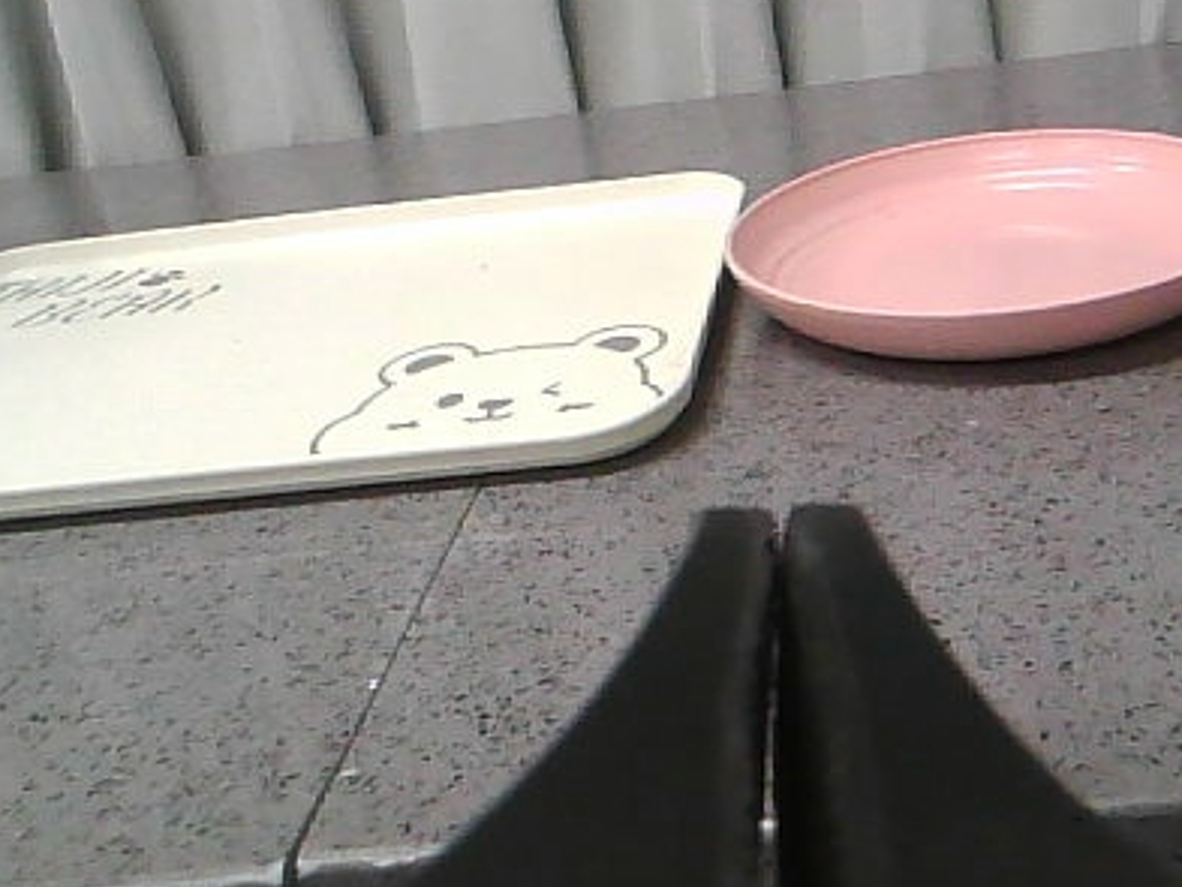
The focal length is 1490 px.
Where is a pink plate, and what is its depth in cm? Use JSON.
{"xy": [1000, 245], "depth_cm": 57.2}
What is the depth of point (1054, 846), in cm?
7.2
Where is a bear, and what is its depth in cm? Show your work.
Location: (443, 389)
Opposite edges: (360, 404), (650, 374)
Span in the image = √((650 − 360)² + (404 − 374)²) = 292 px
Real span ≈ 10.1 cm
Distance from the camera = focal length × real span ÷ span in the image = 1490 × 10.1 ÷ 292 = 51.5 cm
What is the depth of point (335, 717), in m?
0.350
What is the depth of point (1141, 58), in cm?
85.1
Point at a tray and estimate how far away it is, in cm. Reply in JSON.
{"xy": [503, 329], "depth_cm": 55.9}
